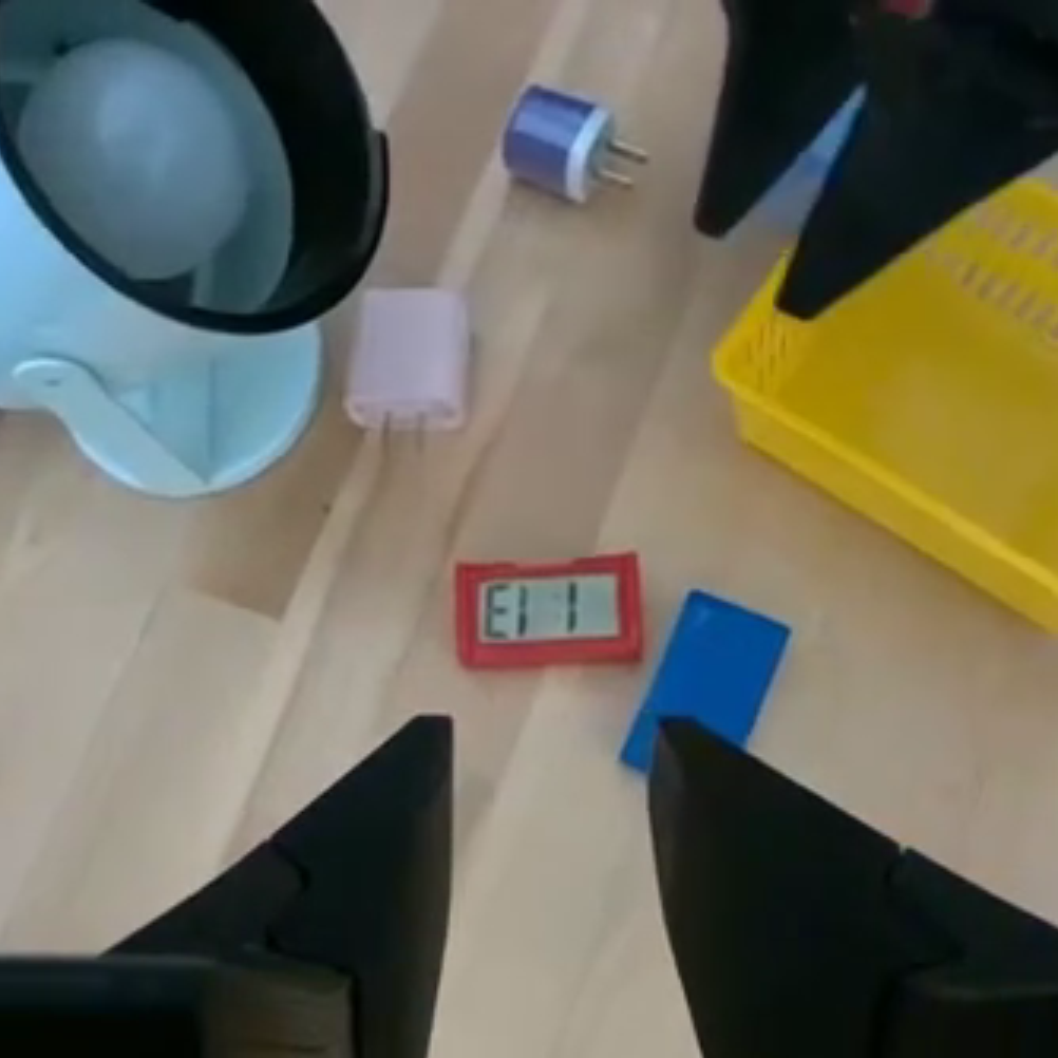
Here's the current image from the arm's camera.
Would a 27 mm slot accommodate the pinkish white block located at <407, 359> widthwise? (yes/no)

no

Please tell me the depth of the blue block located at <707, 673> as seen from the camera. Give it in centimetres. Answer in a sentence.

From the lens, the blue block located at <707, 673> is about 33.1 cm away.

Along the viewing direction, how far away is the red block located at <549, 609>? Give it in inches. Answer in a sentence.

Seen from the camera, the red block located at <549, 609> lies at a depth of 13.6 in.

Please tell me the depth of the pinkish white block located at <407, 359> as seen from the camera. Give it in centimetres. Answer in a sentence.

From where the picture was taken, the pinkish white block located at <407, 359> is about 36.3 cm away.

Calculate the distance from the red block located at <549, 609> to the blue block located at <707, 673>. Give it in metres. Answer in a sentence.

Between the red block located at <549, 609> and the blue block located at <707, 673>, the distance is 0.056 m.

